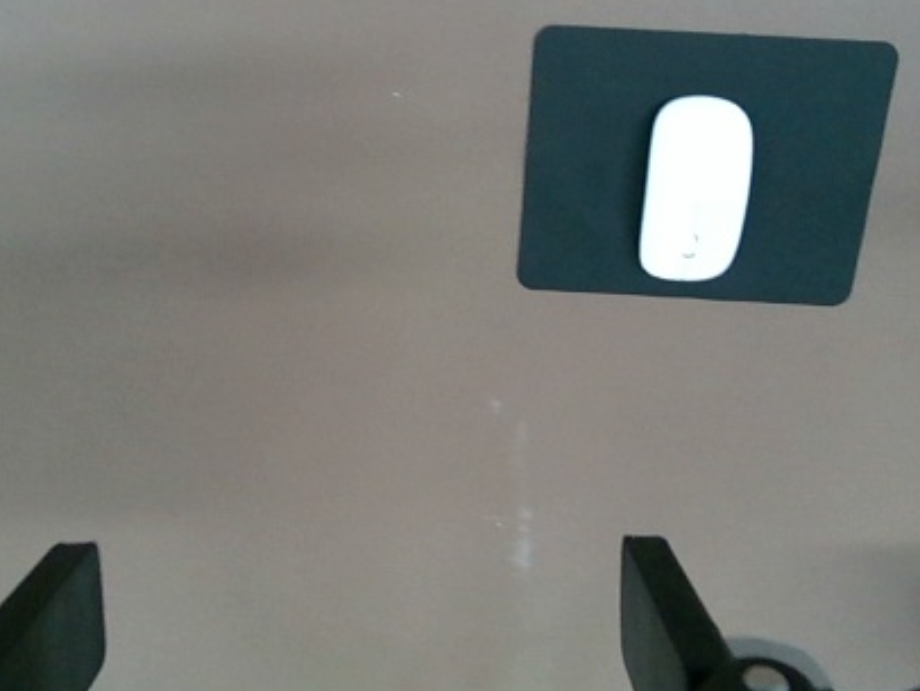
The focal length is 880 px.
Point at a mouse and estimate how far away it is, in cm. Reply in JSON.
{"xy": [699, 161], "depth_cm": 51.5}
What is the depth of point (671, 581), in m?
0.13
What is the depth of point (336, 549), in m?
0.63
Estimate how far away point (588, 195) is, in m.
0.54
